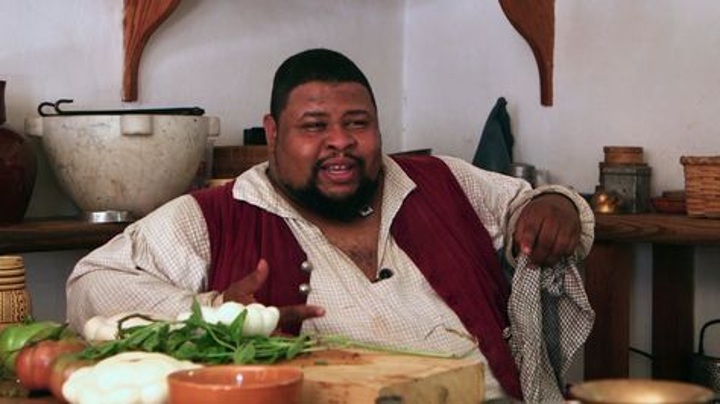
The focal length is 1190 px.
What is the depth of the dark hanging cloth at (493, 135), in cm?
397.9
